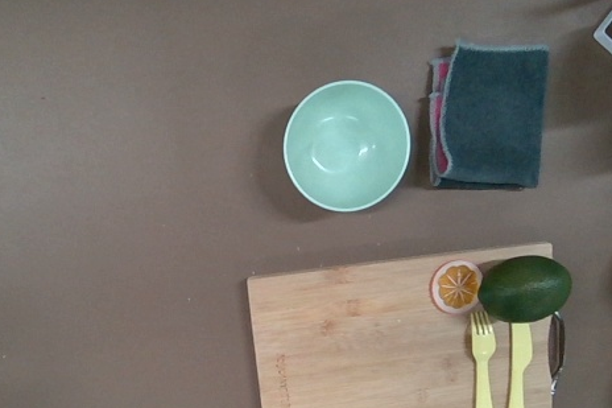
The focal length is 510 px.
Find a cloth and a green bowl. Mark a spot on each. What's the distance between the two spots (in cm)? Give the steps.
Cloth: pixel (487, 95), depth ≈ 50.4 cm
Green bowl: pixel (347, 137), depth ≈ 51.4 cm
Difference across the image ≈ 14.4 cm
Depth difference = 51.4 - 50.4 = 1.0 cm
Total distance = √(difference across the image² + depth difference²) = √(14.4² + 1.0²) = 14.4 cm
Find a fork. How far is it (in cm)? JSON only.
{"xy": [482, 326], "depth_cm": 54.8}
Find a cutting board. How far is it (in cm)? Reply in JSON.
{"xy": [367, 370], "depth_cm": 56.2}
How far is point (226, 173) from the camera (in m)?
0.533
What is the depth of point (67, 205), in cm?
53.6
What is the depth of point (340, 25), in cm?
50.8
